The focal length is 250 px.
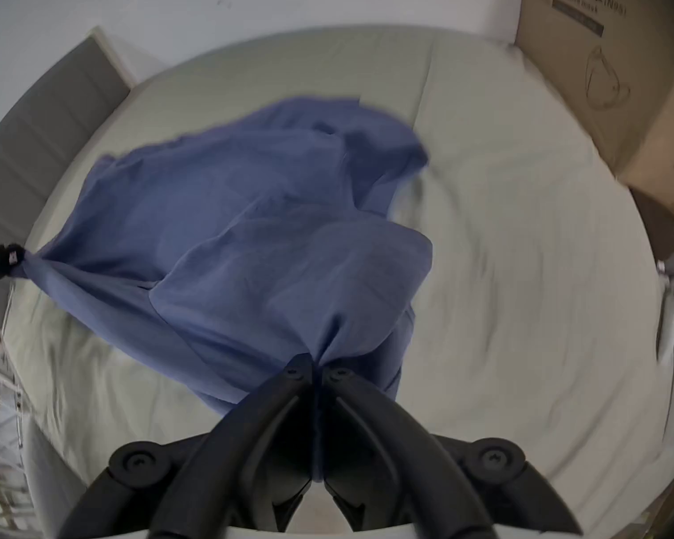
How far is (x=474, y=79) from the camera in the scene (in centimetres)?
34.2

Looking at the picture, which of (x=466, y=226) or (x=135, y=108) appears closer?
(x=466, y=226)

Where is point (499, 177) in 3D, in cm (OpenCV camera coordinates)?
(19.9, -10.6, 25.1)

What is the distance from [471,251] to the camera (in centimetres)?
22.2

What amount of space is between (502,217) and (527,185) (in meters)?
0.07

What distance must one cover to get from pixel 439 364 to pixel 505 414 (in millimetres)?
81

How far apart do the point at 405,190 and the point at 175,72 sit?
921 mm

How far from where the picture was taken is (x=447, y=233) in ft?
0.76

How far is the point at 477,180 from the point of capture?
0.25 m

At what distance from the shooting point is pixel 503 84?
0.34 metres

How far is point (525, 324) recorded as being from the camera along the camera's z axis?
19.1cm

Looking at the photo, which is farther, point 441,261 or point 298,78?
point 298,78

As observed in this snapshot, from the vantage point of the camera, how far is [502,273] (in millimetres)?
211

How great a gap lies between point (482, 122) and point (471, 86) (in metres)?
0.12

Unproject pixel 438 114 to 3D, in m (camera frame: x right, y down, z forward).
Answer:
(0.151, -0.219, 0.301)

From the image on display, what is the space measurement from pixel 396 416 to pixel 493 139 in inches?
14.27

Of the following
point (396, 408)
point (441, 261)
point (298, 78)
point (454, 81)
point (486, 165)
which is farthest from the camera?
point (298, 78)

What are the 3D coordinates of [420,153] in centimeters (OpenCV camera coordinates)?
(9.7, -13.0, 25.8)

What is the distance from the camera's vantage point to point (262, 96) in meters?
0.37

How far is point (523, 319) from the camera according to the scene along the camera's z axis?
19.3 cm

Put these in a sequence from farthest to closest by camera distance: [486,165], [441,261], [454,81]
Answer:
[454,81] > [486,165] > [441,261]

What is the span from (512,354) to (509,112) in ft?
1.21

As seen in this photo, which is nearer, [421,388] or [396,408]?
[396,408]
